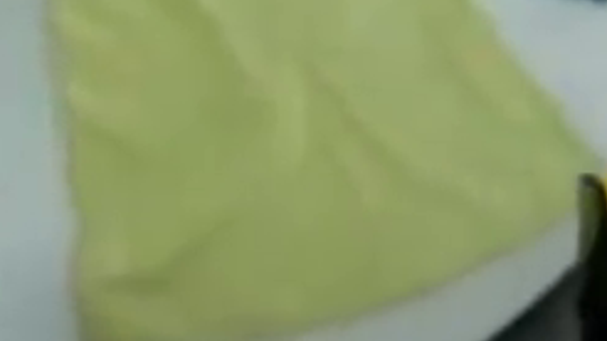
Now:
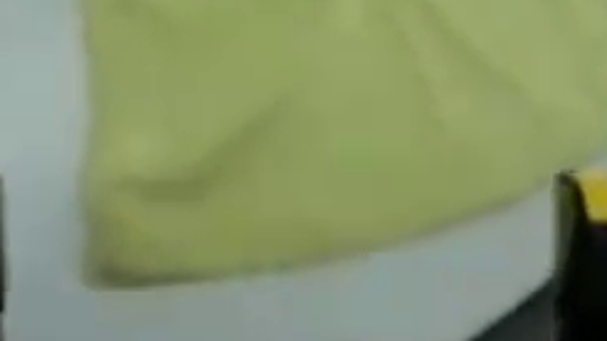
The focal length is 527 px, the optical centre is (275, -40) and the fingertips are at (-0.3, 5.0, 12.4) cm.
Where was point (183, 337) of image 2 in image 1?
out of view
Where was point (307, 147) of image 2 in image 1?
[254, 249]
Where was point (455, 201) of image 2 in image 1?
[387, 287]
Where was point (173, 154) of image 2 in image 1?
[141, 259]
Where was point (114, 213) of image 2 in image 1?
[97, 305]
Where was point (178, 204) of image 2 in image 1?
[147, 297]
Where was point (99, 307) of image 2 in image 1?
out of view
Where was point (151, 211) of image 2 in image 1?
[126, 302]
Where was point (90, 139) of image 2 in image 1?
[73, 249]
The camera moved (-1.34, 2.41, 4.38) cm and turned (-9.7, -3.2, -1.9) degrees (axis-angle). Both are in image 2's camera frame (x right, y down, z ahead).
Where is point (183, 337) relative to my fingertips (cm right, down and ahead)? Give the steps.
Same point in image 1: out of view, so can't triangulate
Depth by eye ≈ 13.2 cm
Right of the camera ≈ -2.9 cm
Down from the camera ≈ 11.8 cm
From the fingertips = (right, down, depth) − fingertips = (-2.9, 11.8, 13.2) − (-0.3, 5.0, 12.4) = (-2.6, 6.8, 0.8) cm
Would the fingertips close on that exact spot? no
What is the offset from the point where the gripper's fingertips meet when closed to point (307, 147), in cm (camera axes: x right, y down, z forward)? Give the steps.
Same point in image 1: (254, 249)
Lens distortion: too large to triangulate
Depth by eye ≈ 18.8 cm
Right of the camera ≈ 1.2 cm
Down from the camera ≈ 6.9 cm
From the fingertips = (right, down, depth) − fingertips = (1.2, 6.9, 18.8) − (-0.3, 5.0, 12.4) = (1.5, 1.9, 6.4) cm
Would the fingertips close on that exact spot? no
